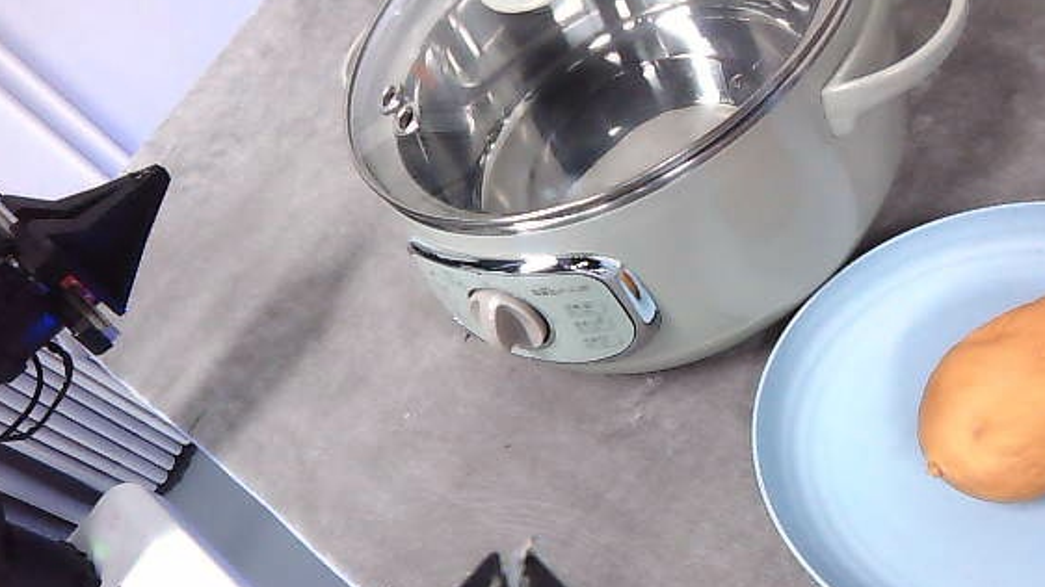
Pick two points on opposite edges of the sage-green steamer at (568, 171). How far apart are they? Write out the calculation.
Real size ≈ 24.2 cm
Endpoints: (357, 171), (895, 171)
Apparent size = 895 − 357 = 538 px
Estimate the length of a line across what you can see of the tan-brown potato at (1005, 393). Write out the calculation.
Real size ≈ 6.9 cm
Endpoints: (1005, 313), (1005, 502)
Apparent size = 502 − 313 = 189 px
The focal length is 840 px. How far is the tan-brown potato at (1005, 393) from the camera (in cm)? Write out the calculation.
Distance = focal length × real size ÷ apparent size = 840 × 6.9 ÷ 189 = 30.7 cm
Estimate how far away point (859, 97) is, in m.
0.309
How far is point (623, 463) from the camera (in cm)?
41.4
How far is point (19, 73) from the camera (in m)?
1.232
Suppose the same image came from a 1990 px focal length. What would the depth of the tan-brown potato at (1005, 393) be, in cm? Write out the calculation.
Distance = focal length × real size ÷ apparent size = 1990 × 6.9 ÷ 189 = 72.7 cm
